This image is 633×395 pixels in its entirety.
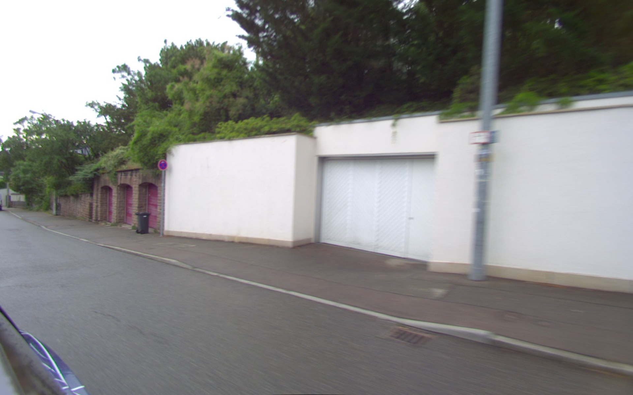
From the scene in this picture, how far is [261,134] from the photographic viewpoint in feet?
34.1

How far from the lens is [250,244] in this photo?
32.7ft

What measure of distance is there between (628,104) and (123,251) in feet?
39.1

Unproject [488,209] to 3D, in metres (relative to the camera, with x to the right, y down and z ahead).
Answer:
(2.96, 0.21, 5.52)

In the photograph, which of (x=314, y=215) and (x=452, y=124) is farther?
(x=314, y=215)

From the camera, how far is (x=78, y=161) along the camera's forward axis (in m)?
28.2

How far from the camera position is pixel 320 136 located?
30.6 ft

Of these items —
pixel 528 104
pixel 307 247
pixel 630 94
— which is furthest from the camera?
pixel 307 247

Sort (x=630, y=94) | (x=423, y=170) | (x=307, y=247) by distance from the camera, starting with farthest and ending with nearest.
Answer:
(x=307, y=247), (x=423, y=170), (x=630, y=94)

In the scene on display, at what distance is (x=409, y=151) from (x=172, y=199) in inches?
381

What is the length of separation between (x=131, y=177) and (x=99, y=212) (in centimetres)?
577

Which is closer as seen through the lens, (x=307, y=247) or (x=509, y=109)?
(x=509, y=109)

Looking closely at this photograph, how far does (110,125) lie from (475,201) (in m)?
29.3

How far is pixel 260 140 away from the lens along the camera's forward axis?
31.9 ft

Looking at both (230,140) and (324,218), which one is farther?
(230,140)

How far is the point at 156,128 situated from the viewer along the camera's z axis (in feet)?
46.5

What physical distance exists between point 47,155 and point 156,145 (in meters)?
18.3

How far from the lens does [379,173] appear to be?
8.47 metres

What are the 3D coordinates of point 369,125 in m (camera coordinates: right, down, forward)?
(1.46, -1.73, 8.31)

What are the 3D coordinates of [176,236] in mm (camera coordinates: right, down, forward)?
(-5332, 1524, 12970)

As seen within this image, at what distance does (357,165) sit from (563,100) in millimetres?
4529

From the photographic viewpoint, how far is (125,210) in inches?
731

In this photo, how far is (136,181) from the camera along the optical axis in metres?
16.2
